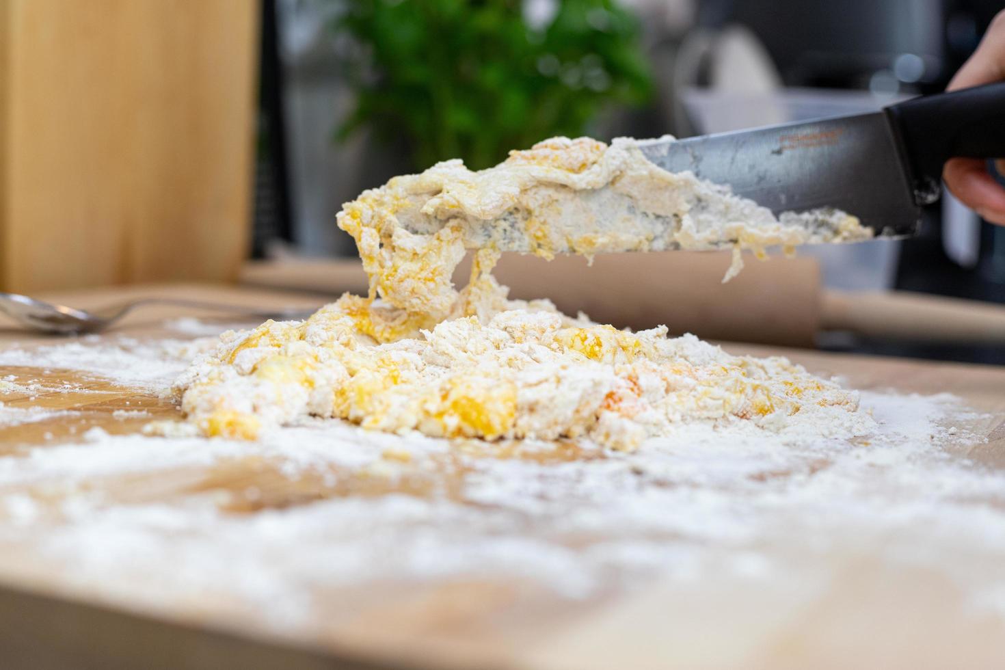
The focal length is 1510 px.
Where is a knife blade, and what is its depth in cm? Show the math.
Position in the image: (807, 168)
Edge pixels: (640, 143), (910, 182)
Size in pixels = √((910 − 640)² + (182 − 143)²) = 273 px
Actual size ≈ 9.5 cm
Distance = focal length × actual size ÷ size in pixels = 1510 × 9.5 ÷ 273 = 52.5 cm
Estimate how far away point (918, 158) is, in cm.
53.1
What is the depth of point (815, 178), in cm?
52.6
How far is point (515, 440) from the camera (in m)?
0.44
